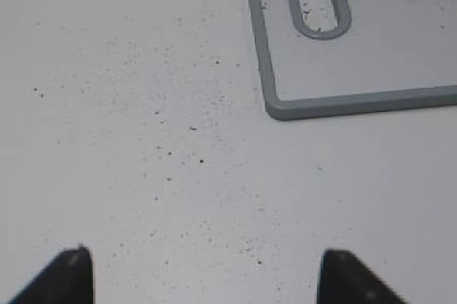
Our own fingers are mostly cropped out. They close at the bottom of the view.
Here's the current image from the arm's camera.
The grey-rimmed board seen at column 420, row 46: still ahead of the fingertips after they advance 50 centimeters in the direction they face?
No
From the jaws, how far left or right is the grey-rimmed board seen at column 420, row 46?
14.6 centimeters right
